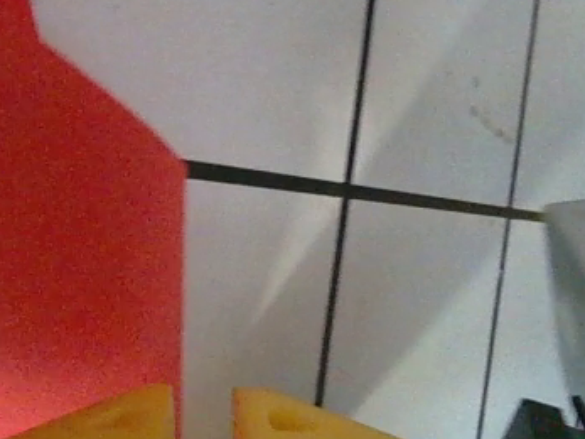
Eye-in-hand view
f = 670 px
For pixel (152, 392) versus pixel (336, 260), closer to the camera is pixel (152, 392).
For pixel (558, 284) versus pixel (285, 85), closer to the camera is pixel (558, 284).
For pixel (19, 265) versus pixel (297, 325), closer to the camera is pixel (19, 265).
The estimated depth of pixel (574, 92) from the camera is 293 millimetres.
